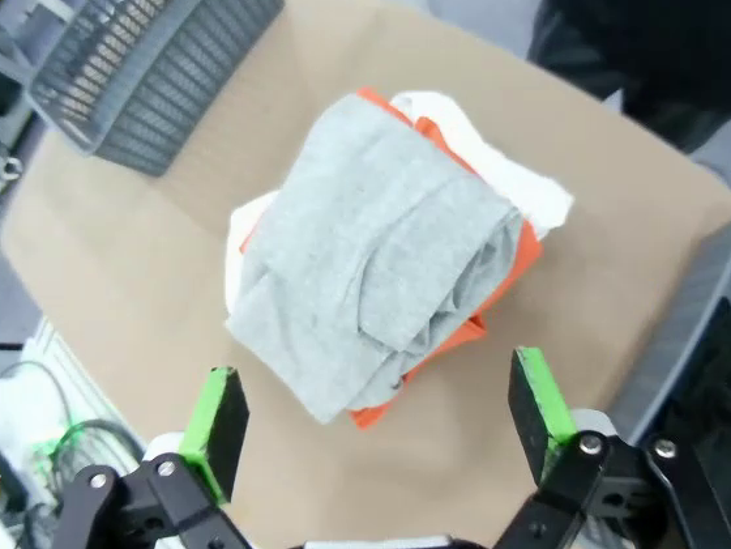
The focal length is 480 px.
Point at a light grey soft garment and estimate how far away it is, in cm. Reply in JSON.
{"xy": [381, 243], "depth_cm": 32.9}
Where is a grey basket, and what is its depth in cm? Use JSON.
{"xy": [139, 39], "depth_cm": 57.6}
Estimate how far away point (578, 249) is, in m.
0.426
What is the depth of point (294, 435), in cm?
45.0
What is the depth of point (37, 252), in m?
0.565
